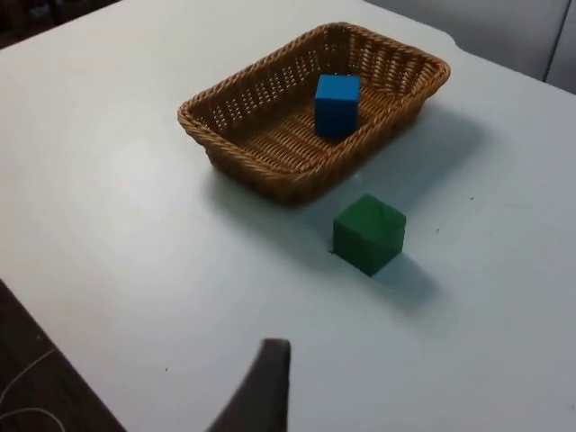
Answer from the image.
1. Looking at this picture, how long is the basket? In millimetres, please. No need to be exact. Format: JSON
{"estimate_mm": 295}
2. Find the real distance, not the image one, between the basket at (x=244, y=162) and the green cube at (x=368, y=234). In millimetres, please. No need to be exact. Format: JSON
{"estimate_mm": 147}
